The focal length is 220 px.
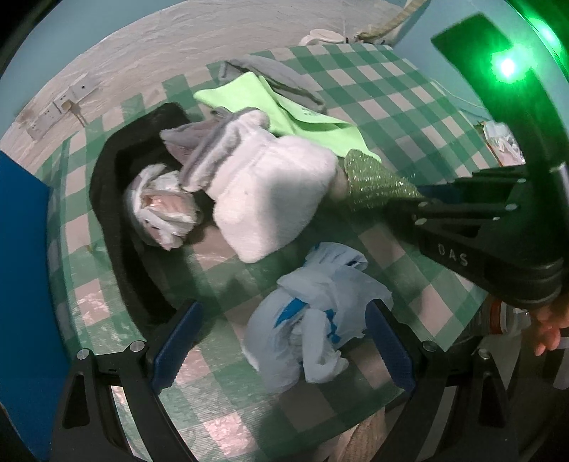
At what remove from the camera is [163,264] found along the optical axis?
0.153 metres

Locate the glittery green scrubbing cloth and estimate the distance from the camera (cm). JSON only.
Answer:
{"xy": [377, 185], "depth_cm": 15.9}

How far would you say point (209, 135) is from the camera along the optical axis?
112 millimetres

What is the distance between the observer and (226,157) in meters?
0.120

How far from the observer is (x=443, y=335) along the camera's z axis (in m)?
0.126

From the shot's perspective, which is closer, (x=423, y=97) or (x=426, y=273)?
(x=426, y=273)

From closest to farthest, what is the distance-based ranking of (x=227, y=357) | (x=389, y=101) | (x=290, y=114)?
(x=227, y=357), (x=290, y=114), (x=389, y=101)

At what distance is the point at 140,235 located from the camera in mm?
130

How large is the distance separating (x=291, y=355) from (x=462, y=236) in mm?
99

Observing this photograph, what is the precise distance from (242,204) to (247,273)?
5.7 centimetres

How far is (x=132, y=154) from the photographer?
12.1 cm

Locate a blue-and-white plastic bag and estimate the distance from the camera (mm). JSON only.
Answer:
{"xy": [313, 320], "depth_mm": 106}

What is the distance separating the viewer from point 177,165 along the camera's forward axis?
14.5 centimetres

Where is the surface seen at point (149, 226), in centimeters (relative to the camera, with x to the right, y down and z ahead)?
(-8.8, -0.9, 12.5)

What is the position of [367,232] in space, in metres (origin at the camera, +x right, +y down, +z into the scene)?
(0.071, -0.006, 0.173)

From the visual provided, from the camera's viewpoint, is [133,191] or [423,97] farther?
[423,97]

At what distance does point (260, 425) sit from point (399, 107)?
14.90 inches

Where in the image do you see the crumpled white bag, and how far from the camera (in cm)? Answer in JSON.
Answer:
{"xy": [160, 210], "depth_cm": 12.1}

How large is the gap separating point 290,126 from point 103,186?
0.556 feet

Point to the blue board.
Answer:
(21, 284)

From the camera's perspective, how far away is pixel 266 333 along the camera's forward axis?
11.2 cm

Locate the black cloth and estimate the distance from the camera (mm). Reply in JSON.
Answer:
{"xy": [117, 220], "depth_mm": 111}
